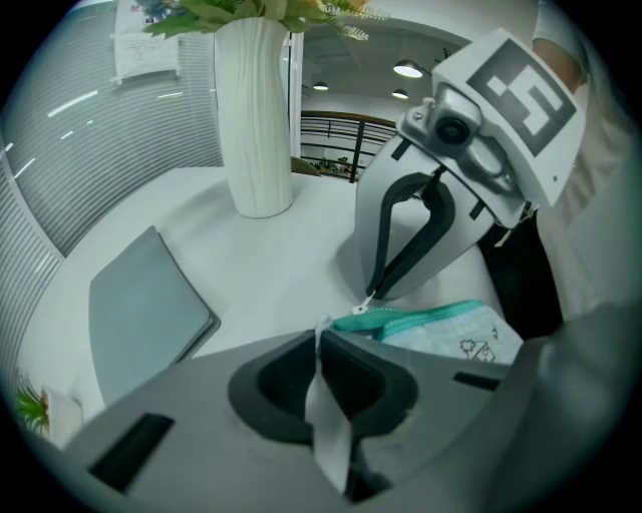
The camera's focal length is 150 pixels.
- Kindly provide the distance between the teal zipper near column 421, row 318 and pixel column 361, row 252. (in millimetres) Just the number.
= 70
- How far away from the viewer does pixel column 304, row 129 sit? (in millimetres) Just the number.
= 2594
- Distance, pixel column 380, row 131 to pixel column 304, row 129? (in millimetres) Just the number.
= 1523
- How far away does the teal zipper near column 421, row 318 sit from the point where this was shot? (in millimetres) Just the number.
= 99
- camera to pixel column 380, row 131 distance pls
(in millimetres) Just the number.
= 2197
